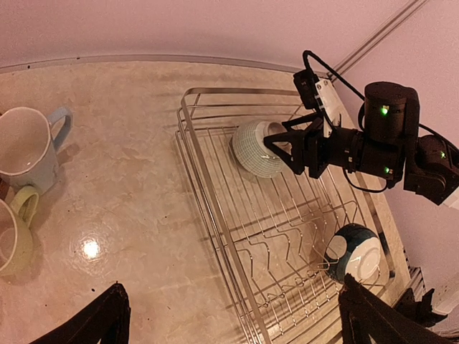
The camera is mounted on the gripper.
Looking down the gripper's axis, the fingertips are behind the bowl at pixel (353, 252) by 202 mm.
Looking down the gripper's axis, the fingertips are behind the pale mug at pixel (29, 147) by 173 mm.
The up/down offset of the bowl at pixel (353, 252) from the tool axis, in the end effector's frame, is 185 mm down.
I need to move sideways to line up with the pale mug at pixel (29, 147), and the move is 249 mm to the left.
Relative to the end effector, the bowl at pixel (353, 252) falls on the right.
